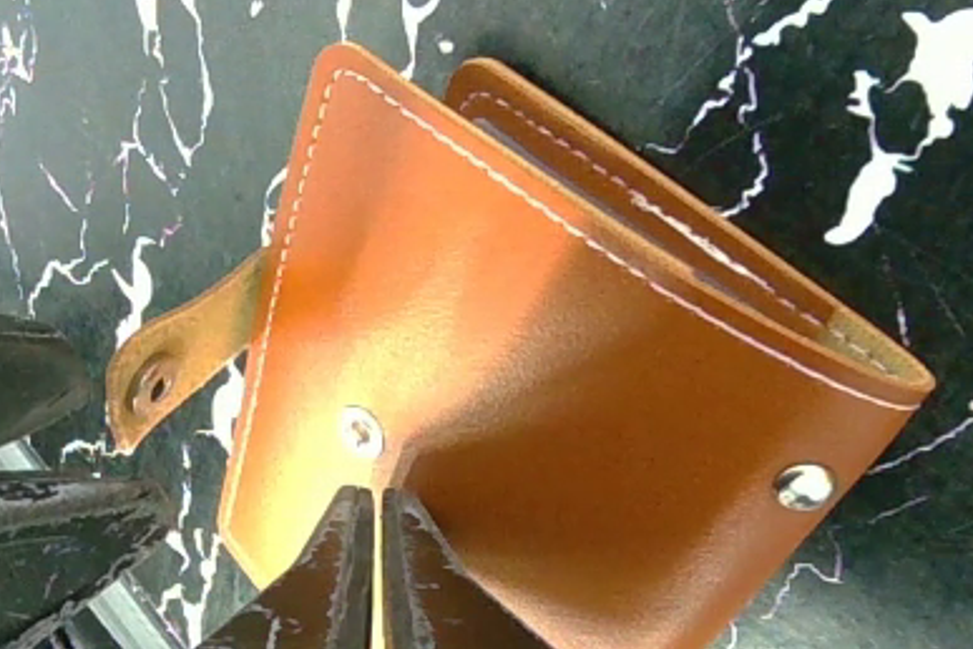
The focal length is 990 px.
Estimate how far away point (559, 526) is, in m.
0.125
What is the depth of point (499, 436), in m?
0.127
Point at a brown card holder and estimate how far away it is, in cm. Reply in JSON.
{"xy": [491, 315], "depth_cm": 12.2}
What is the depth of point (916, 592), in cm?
11.5
